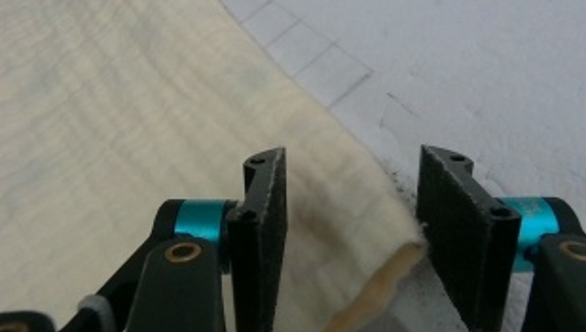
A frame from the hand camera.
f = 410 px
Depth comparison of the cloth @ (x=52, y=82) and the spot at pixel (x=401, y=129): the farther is the cloth @ (x=52, y=82).
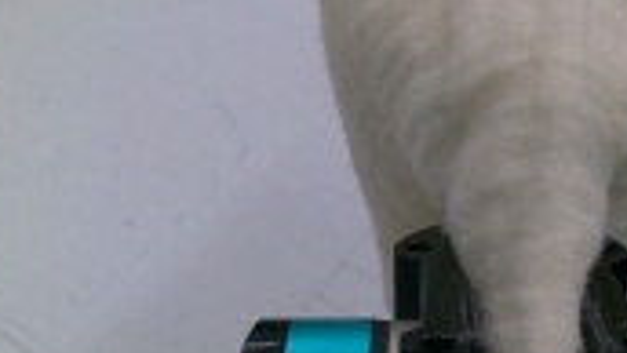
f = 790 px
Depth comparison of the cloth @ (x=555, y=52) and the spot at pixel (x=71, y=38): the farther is the spot at pixel (x=71, y=38).
